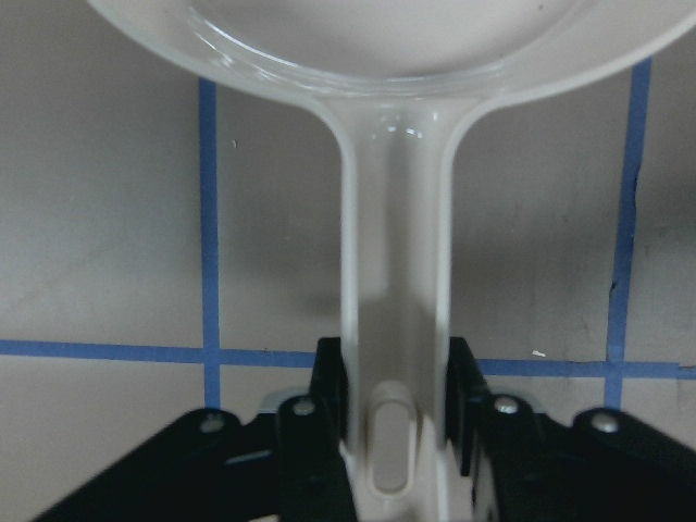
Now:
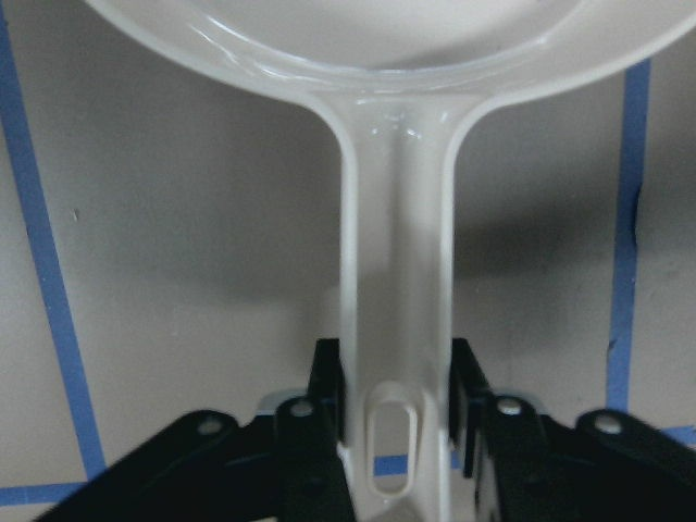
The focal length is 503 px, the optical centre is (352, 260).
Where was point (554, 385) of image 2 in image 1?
[565, 323]
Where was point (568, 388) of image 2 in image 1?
[576, 327]
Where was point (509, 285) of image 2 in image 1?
[536, 242]
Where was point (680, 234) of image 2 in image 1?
[667, 217]
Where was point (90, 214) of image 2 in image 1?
[246, 163]
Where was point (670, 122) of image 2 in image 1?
[662, 135]
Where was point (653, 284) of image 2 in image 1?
[645, 253]
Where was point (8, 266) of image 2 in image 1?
[185, 193]
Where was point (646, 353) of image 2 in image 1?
[639, 307]
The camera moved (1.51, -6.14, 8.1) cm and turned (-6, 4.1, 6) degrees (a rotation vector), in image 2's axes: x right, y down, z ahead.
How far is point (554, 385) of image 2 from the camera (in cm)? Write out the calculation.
Match in image 1: (565, 323)
Lens distortion: small
With the camera's turn undone = (565, 323) rotated by (6, -4.1, -6) degrees = (525, 249)
Shift in y = 249 - 385 = -136 px
Pixels from centre = 249 - 260 = -11 px
Depth = (focal length * move down - pixels from centre * move ahead) / shift = (503 * (-6.14) - (-11) * 8.1) / (-136) = (-3088.42 - (-89.1)) / (-136) = -2999.32 / (-136) = 22.1 cm
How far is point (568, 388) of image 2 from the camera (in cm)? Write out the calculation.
Match in image 1: (576, 327)
Lens distortion: small
With the camera's turn undone = (576, 327) rotated by (6, -4.1, -6) degrees = (536, 252)
Shift in y = 252 - 388 = -136 px
Pixels from centre = 252 - 260 = -8 px
Depth = (focal length * move down - pixels from centre * move ahead) / shift = (503 * (-6.14) - (-8) * 8.1) / (-136) = (-3088.42 - (-64.8)) / (-136) = -3023.62 / (-136) = 22.2 cm
